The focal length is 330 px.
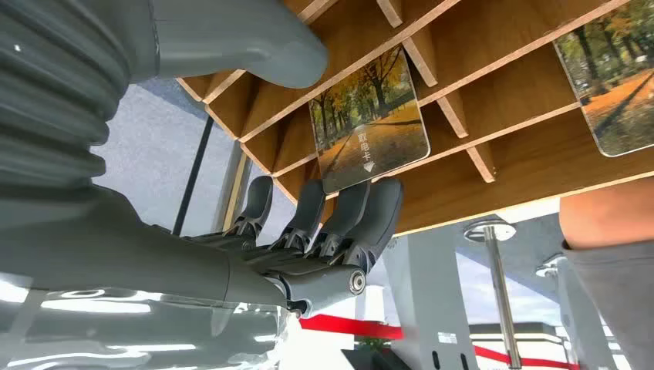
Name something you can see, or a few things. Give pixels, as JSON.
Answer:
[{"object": "card", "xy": [369, 127]}]

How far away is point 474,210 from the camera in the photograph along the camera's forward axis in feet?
0.492
